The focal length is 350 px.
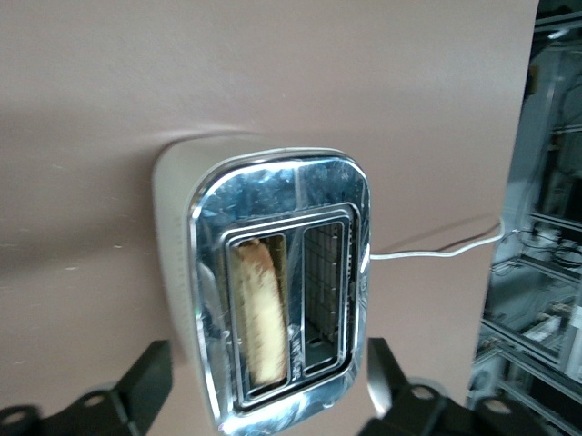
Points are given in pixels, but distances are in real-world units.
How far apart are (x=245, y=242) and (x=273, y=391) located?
139mm

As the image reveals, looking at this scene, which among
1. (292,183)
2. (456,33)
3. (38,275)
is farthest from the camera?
(456,33)

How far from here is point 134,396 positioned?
115mm

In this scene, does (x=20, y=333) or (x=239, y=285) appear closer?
(x=239, y=285)

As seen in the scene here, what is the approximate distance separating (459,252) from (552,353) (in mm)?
1104

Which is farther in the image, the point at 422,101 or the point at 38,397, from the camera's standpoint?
the point at 422,101

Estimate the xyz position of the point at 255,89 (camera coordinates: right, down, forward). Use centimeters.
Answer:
(-4.3, -14.8, 40.0)

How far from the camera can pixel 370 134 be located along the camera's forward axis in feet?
1.622

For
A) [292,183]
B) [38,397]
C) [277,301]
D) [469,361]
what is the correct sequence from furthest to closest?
[469,361] → [38,397] → [277,301] → [292,183]

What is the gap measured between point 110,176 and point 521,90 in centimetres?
67.9

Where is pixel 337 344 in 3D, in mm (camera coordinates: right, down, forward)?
(42, 117, 327)

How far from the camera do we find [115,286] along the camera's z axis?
1.264 feet

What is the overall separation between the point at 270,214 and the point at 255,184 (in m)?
0.024

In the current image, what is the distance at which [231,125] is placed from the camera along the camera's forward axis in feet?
1.306

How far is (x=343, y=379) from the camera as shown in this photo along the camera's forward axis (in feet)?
1.078

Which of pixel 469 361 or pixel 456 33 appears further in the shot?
pixel 469 361

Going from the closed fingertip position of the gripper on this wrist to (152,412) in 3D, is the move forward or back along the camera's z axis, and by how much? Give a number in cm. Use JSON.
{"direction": "back", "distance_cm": 3.7}

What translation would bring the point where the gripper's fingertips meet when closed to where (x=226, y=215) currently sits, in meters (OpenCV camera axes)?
(-0.032, -0.062, 0.066)

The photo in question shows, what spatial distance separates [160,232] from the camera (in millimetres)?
357

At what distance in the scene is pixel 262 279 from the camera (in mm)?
257

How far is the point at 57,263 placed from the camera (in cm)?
35.2

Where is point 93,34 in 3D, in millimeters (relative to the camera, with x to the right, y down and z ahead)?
(-181, -168, 316)

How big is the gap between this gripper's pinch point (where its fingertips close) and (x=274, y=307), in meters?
0.105

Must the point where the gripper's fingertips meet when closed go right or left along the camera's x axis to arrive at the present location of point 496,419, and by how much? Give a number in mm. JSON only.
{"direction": "right", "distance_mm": 64}

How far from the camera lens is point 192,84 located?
367 mm

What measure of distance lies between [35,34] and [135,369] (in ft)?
1.046

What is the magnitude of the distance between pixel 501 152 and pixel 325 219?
0.534m
